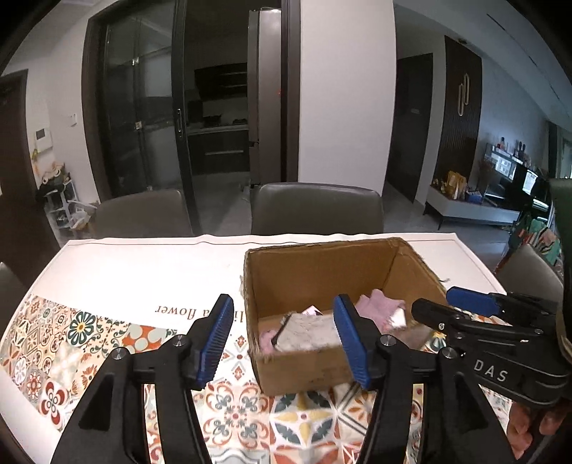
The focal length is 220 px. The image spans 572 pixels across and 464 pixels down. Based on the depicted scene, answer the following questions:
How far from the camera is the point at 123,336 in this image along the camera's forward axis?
0.300 metres

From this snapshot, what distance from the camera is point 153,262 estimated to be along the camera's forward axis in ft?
1.566

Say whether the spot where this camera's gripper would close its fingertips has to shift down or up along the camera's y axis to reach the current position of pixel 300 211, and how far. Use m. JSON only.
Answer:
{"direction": "up", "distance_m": 0.121}

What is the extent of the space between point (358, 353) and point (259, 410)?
239 millimetres

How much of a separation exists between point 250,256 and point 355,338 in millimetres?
205

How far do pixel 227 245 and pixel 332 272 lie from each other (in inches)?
12.16

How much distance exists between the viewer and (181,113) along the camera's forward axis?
1097mm

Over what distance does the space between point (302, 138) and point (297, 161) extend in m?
0.146

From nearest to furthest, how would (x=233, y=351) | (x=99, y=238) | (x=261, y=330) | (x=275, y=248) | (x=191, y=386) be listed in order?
(x=191, y=386) < (x=275, y=248) < (x=233, y=351) < (x=261, y=330) < (x=99, y=238)

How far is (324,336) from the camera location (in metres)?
0.241

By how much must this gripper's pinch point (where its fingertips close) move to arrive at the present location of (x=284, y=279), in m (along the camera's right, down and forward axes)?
(0.002, 0.017, 0.178)

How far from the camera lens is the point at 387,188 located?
9.689 ft

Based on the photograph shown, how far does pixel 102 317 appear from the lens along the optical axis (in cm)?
32.4

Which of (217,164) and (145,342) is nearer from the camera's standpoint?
(145,342)

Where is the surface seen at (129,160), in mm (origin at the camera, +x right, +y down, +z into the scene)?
(-1141, -614, 1259)

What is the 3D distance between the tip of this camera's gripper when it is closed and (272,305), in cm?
21.8

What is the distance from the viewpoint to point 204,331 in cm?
8.8

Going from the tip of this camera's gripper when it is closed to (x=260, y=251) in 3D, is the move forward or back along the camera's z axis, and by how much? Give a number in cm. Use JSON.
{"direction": "forward", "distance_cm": 14.6}

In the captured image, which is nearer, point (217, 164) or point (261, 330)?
point (261, 330)

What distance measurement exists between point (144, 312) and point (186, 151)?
1219 mm

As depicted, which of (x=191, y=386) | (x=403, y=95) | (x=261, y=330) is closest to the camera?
(x=191, y=386)

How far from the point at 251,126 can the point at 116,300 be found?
1.351 meters

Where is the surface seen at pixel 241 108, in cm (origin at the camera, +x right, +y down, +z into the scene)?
(-63.3, -203.2, 283.0)

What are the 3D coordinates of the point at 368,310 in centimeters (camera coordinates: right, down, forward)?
(11.7, 9.4, 27.9)

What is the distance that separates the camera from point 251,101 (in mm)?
1236

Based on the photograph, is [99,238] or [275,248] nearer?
[275,248]

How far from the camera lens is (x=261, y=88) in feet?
3.761
